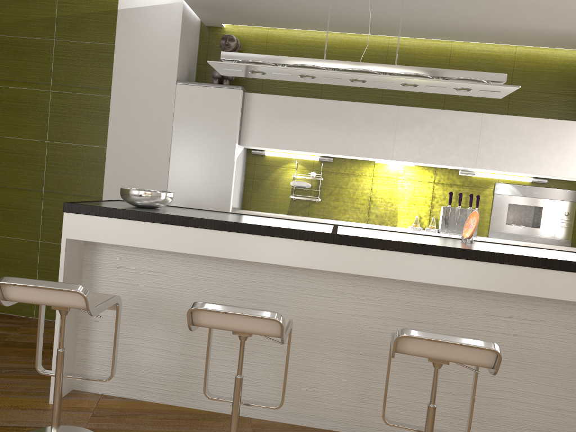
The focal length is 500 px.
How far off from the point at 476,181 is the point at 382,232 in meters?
1.59

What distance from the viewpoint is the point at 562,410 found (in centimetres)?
268

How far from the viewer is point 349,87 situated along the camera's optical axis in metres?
4.29

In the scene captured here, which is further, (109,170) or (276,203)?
(276,203)

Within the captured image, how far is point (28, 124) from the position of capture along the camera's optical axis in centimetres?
414

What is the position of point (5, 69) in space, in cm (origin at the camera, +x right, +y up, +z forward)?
(-234, 122, 414)

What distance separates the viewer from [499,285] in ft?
8.15

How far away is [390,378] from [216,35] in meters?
3.21

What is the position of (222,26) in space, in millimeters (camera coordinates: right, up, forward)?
(-573, 1659, 4359)

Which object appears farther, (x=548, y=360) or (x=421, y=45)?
(x=421, y=45)

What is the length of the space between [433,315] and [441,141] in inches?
66.2

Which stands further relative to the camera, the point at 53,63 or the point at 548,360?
the point at 53,63

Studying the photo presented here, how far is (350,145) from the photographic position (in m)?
3.99

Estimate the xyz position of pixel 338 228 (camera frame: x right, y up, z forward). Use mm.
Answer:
(307, -73, 3007)

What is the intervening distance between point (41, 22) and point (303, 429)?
3.72 metres

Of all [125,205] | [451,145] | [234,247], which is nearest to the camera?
[234,247]

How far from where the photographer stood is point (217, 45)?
4405 millimetres

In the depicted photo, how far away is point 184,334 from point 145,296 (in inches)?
12.4

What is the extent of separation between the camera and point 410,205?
429cm

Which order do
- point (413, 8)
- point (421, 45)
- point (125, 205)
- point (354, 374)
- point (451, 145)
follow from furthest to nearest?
point (421, 45), point (451, 145), point (413, 8), point (125, 205), point (354, 374)

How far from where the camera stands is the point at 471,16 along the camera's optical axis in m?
3.50

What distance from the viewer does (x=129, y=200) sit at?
2888mm

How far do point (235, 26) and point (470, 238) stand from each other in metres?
2.76
